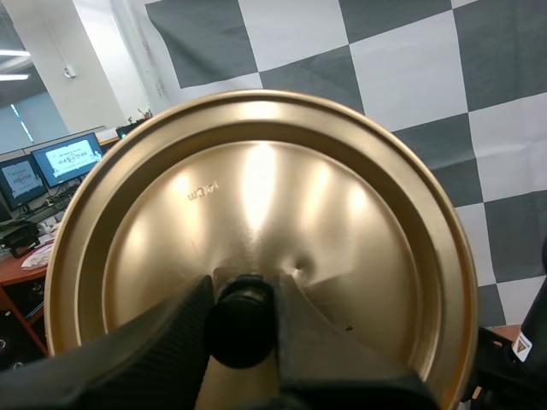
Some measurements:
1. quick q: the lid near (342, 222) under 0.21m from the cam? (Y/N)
Y.
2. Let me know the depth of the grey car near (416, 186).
I can't tell, because I don't see any grey car.
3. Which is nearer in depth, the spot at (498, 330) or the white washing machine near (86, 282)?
I can't find the white washing machine in this picture.
